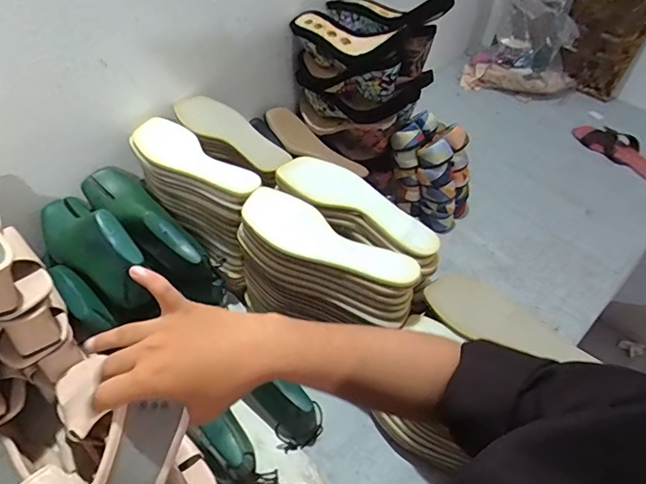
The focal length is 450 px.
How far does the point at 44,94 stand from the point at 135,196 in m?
0.179

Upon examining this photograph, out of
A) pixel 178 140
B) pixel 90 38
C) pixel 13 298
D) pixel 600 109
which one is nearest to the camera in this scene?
pixel 13 298

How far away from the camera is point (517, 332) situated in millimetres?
536

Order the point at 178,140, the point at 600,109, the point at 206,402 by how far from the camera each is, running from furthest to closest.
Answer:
the point at 600,109, the point at 178,140, the point at 206,402

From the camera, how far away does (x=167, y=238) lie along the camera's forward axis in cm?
64.4

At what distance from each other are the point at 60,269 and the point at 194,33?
1.334 feet

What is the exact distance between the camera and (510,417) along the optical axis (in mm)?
321

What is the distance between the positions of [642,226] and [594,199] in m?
0.165

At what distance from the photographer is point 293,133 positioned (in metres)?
0.897

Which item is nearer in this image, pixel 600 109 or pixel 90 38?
pixel 90 38

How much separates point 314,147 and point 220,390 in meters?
0.645

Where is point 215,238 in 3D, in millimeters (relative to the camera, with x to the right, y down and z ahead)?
(-169, -5, 704)

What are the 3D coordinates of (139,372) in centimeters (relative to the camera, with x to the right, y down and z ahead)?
(-13.0, 9.3, 31.9)

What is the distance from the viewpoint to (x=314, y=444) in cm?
61.7

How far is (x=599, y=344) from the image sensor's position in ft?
4.677

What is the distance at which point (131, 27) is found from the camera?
0.620m

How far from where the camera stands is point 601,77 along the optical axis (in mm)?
1021

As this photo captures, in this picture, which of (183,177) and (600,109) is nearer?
(183,177)

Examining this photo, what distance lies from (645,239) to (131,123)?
45.90 inches

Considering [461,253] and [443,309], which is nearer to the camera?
[443,309]

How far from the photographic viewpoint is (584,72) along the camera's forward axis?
3.503 feet

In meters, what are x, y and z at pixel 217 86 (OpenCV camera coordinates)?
(-0.185, -0.272, 0.786)

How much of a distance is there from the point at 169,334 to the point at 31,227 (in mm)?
493
